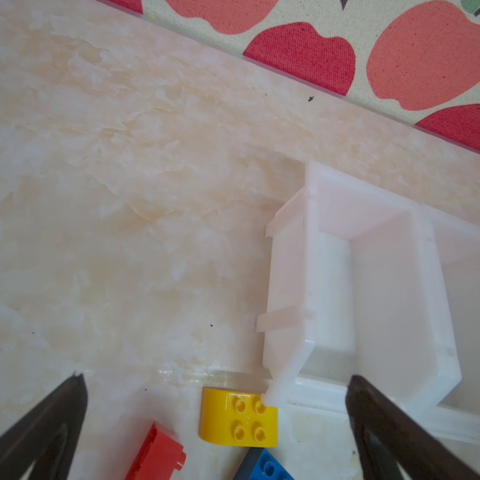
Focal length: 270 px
Query: I want to know how far the rounded yellow brick is from the camera.
Result: The camera is 19.9 cm from the rounded yellow brick.
Query: Please, the length of the rounded yellow brick?
Result: Maybe 5.9 cm.
